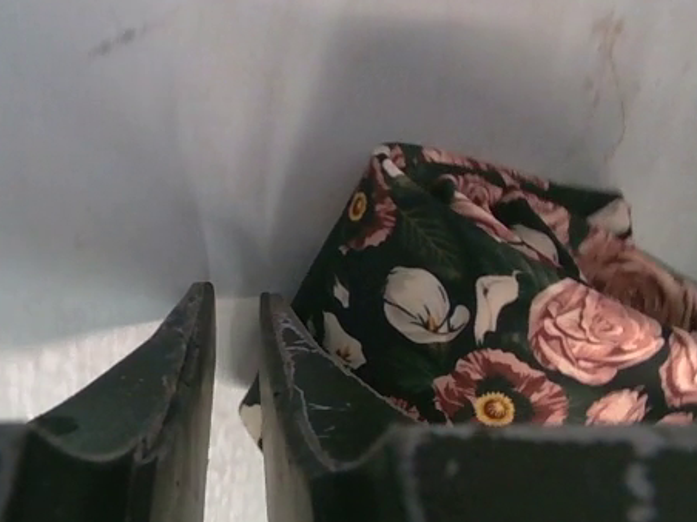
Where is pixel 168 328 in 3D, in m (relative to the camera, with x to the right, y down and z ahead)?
(-0.031, 0.012, 0.112)

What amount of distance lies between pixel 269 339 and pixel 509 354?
1.77 inches

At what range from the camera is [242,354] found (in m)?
0.164

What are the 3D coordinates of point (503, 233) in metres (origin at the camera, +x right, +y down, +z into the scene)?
(0.029, -0.006, 0.133)

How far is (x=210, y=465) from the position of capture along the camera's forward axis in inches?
6.90

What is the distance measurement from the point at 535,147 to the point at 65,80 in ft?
0.395

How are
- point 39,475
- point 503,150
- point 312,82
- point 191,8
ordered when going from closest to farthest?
point 39,475, point 191,8, point 312,82, point 503,150

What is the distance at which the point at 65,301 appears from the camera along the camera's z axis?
0.133 metres

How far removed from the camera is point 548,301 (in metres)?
0.126

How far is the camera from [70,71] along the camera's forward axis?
0.372ft

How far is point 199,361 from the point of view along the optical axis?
110 mm

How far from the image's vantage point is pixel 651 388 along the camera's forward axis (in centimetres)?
13.1

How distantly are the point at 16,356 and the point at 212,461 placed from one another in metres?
0.063

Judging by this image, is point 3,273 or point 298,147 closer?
point 3,273

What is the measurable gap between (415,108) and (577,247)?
4.7 cm

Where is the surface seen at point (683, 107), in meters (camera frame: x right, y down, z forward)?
(0.094, -0.044, 0.203)

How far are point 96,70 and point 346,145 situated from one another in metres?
0.059

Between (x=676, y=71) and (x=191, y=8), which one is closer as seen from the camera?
(x=191, y=8)

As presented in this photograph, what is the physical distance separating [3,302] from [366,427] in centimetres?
8.8

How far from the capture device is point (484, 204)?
0.145m

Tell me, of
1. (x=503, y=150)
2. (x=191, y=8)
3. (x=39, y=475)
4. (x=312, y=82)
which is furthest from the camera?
(x=503, y=150)

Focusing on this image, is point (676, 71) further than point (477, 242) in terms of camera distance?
Yes

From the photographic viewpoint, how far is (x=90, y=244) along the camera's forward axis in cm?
13.0
